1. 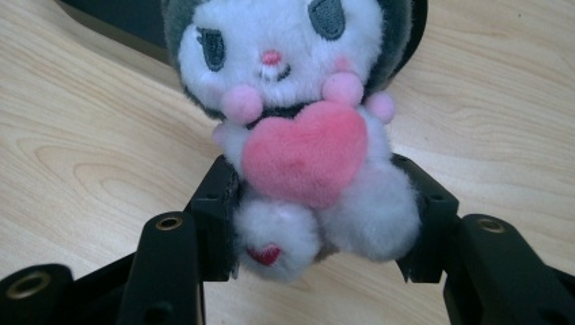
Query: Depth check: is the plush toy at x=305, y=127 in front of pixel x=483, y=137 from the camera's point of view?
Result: yes
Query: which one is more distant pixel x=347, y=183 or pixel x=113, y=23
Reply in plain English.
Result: Looking at pixel x=347, y=183 and pixel x=113, y=23, the one further back is pixel x=113, y=23.
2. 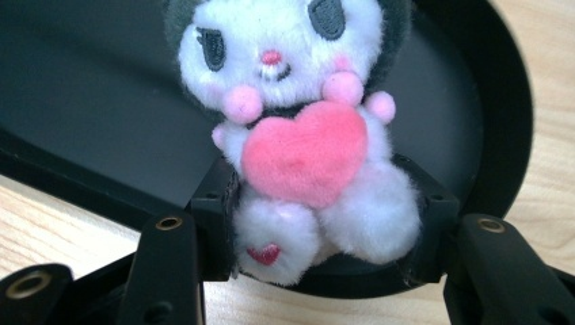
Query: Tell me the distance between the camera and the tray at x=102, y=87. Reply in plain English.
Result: In this image, the depth of the tray at x=102, y=87 is roughly 0.149 metres.
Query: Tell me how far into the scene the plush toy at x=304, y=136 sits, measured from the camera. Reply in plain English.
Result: In camera coordinates, the plush toy at x=304, y=136 has a depth of 0.069 metres.
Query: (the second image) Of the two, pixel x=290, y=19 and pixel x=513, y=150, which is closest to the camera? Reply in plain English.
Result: Weighing pixel x=290, y=19 against pixel x=513, y=150 for camera distance, the nearer is pixel x=290, y=19.
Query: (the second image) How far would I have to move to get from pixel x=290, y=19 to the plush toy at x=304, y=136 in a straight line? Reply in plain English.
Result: The vector from pixel x=290, y=19 to the plush toy at x=304, y=136 has a length of 0.028 metres.
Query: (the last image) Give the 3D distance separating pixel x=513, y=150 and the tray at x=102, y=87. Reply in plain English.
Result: In the real scene, pixel x=513, y=150 and the tray at x=102, y=87 are separated by 0.192 metres, point to point.
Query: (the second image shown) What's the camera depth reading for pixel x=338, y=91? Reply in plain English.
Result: Measured from the camera, pixel x=338, y=91 is 0.074 metres away.
